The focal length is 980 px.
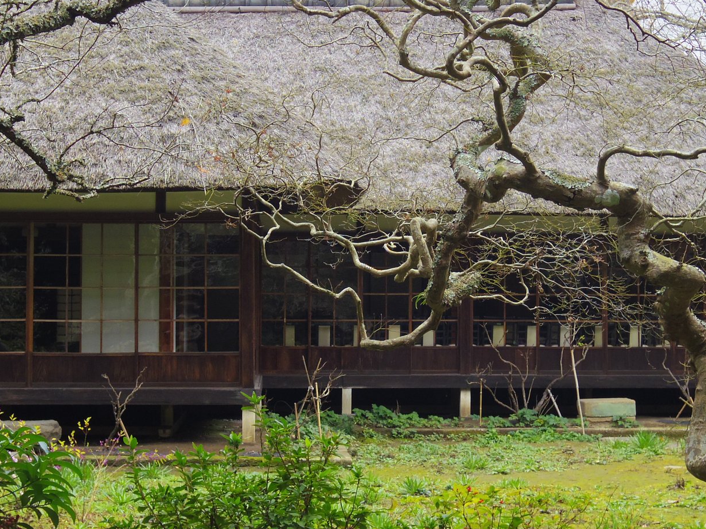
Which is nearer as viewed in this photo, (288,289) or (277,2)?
(288,289)

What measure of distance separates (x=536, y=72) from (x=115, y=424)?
8.19m

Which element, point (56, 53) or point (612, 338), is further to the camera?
point (612, 338)

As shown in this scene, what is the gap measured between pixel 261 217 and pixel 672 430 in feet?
20.0

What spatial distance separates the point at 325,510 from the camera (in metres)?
4.18

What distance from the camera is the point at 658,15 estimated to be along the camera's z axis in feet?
26.8

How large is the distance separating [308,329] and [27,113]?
4558 millimetres

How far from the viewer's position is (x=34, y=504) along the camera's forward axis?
449 centimetres

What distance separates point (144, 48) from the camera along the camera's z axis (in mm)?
11878

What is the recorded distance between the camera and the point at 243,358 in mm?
11358

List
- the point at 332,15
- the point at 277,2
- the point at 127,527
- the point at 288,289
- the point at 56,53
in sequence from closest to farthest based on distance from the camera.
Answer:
the point at 127,527
the point at 332,15
the point at 56,53
the point at 288,289
the point at 277,2

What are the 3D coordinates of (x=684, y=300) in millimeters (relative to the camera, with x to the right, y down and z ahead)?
(1677, 182, 4980)

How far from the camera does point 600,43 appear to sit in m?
15.4

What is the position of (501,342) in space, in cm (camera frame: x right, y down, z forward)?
(207, 108, 1368)

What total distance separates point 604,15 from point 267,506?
1383cm

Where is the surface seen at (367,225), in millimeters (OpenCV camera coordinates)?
(149, -414, 10368)

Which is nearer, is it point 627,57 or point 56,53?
point 56,53

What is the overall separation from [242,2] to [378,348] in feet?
37.6

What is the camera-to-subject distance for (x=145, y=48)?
11.9 m

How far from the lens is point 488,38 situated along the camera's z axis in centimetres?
610

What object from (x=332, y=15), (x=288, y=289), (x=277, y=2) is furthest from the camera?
(x=277, y=2)

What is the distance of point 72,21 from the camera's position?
5.56 meters

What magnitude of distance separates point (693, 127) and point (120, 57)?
25.3 ft
